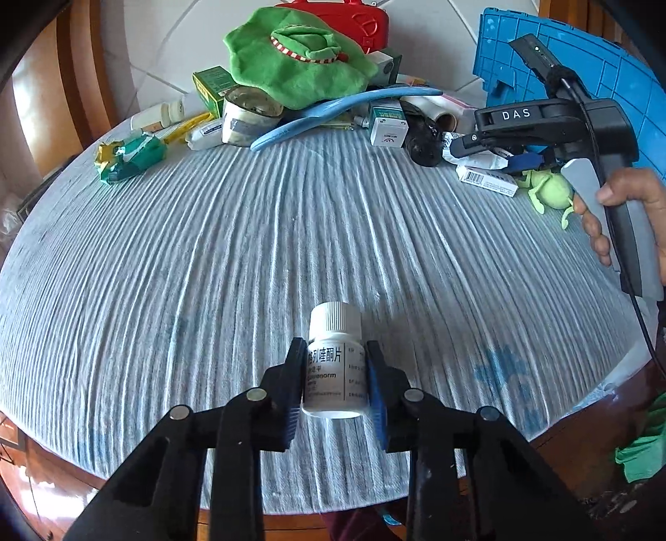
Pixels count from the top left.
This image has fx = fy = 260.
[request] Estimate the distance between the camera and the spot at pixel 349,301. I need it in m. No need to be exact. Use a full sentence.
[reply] From the lens, the spot at pixel 349,301 is about 0.14 metres away.
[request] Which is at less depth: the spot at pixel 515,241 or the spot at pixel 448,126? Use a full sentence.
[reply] From the camera's viewpoint, the closer of the spot at pixel 515,241 and the spot at pixel 448,126 is the spot at pixel 515,241.
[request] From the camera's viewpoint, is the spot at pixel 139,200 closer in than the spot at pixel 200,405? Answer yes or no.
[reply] no
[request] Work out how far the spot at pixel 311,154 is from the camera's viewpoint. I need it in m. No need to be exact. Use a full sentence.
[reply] The spot at pixel 311,154 is at a depth of 0.24 metres.
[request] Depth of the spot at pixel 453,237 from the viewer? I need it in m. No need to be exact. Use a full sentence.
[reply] The photo places the spot at pixel 453,237 at a depth of 0.18 metres.
